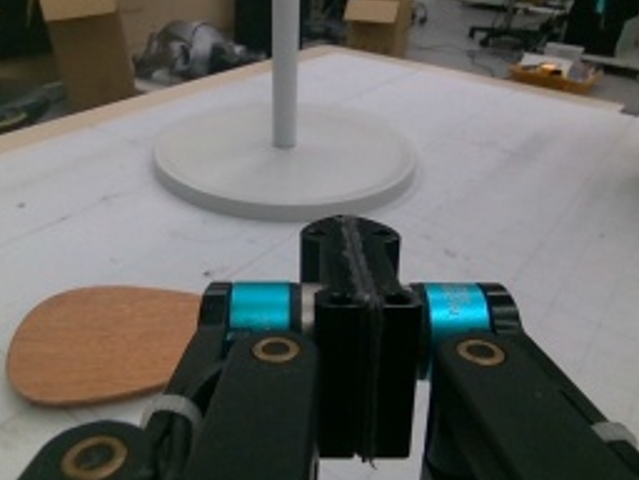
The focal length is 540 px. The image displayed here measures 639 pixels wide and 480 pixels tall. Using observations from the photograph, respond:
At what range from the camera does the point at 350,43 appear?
3.090 meters

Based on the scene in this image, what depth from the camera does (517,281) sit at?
1.036 feet

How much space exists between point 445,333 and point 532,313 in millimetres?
236

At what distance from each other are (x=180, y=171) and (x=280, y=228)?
9.4 centimetres

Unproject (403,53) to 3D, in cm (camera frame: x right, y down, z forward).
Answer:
(49.3, -110.6, 324.1)

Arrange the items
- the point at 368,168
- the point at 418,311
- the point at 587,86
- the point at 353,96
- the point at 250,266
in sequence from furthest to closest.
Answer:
the point at 587,86 → the point at 353,96 → the point at 368,168 → the point at 250,266 → the point at 418,311

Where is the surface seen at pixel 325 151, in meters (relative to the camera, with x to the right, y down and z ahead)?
(0.004, -0.070, 0.432)

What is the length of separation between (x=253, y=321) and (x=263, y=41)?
3364 mm

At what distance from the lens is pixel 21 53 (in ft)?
8.069

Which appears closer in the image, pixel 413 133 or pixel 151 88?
pixel 413 133

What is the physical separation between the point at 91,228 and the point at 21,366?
0.126 meters

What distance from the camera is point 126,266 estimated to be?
305 mm

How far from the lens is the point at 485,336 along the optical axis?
73mm

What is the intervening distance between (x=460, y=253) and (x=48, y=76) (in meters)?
2.793

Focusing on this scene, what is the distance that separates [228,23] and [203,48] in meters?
0.930

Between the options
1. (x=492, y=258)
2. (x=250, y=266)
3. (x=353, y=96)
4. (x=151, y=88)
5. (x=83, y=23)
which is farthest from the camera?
(x=151, y=88)

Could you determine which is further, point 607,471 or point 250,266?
point 250,266

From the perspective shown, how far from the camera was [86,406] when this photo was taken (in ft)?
0.716

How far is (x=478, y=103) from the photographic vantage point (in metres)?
0.591

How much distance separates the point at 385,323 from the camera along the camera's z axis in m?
0.073

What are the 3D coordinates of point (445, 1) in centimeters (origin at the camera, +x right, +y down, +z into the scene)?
(113.1, -215.2, 492.3)

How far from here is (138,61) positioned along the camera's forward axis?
2.635 metres

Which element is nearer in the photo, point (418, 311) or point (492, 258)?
point (418, 311)
